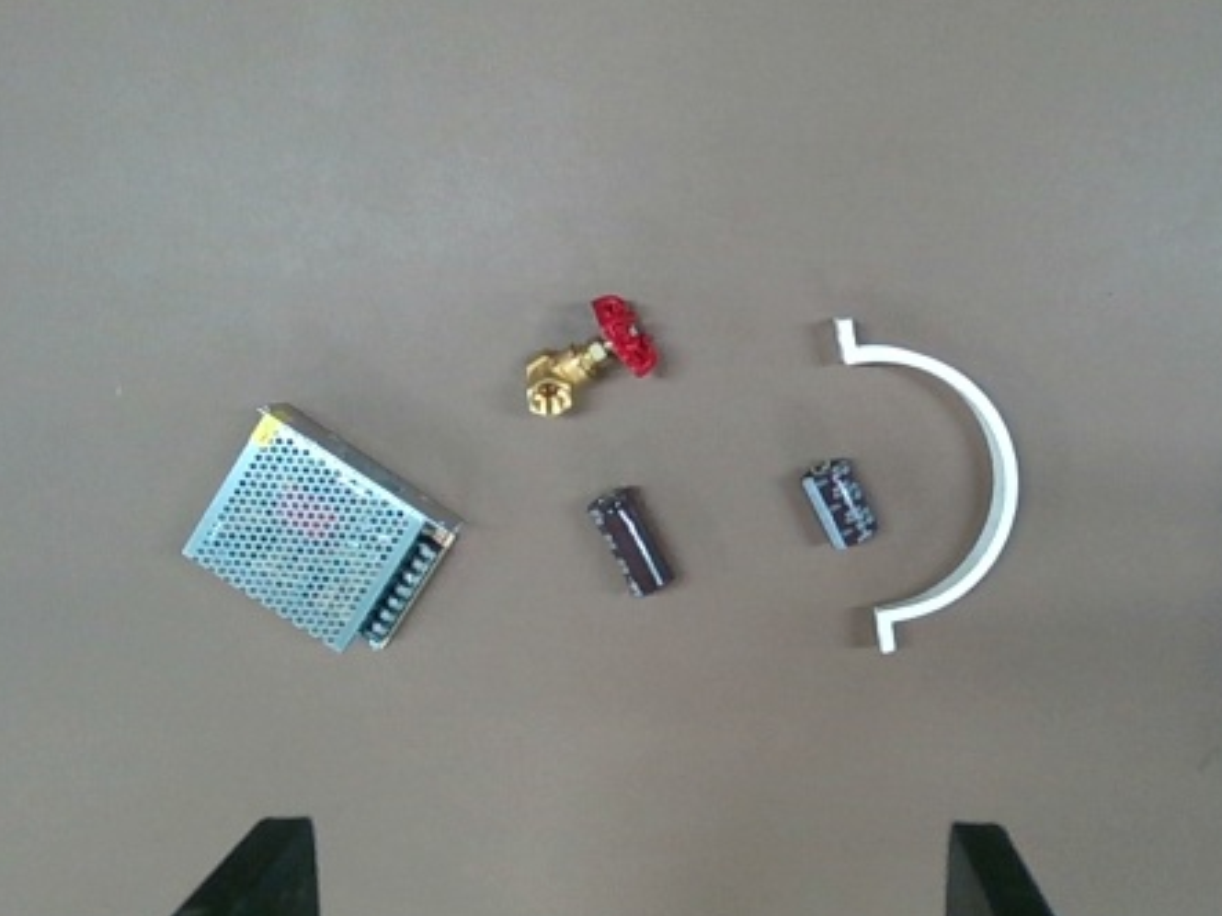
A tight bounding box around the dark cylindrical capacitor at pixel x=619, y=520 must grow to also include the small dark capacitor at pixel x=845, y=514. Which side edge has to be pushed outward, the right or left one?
right

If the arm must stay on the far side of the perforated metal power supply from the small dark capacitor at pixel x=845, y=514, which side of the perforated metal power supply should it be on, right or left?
left

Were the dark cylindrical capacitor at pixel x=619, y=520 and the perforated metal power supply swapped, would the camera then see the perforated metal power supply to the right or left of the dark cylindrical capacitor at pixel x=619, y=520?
right

